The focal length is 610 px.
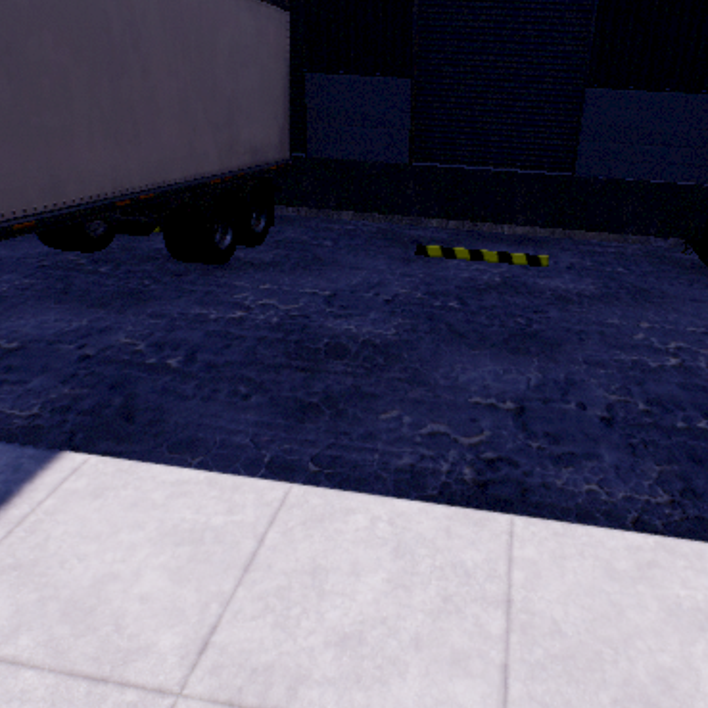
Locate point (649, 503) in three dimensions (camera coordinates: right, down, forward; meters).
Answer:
(2.10, 1.04, 4.23)

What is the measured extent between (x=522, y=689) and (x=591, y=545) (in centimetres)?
91

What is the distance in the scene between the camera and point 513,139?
10477mm

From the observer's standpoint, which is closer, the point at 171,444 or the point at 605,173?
the point at 171,444

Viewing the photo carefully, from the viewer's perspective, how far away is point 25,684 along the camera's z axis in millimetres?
2716

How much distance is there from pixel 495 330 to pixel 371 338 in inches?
59.0

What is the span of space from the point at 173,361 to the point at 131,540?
3.17 m

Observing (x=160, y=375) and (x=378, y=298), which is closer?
(x=160, y=375)

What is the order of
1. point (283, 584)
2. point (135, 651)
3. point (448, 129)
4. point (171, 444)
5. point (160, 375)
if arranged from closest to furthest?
1. point (135, 651)
2. point (283, 584)
3. point (171, 444)
4. point (160, 375)
5. point (448, 129)

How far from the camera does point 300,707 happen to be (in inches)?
101

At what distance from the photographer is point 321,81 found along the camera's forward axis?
10.7m

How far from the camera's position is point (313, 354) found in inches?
257

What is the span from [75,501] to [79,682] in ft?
3.69

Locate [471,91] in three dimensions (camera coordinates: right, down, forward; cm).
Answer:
(210, -468, 1030)

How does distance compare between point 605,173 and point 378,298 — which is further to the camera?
point 605,173

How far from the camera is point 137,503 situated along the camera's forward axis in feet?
11.8

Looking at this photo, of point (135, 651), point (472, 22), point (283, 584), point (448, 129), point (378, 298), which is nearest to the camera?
point (135, 651)

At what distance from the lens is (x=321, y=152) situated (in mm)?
11355

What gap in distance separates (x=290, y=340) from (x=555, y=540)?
416cm

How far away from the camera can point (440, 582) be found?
303cm

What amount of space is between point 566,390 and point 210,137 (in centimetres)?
577

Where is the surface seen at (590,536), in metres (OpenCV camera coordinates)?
(1.26, 0.95, 3.23)

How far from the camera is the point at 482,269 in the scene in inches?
371
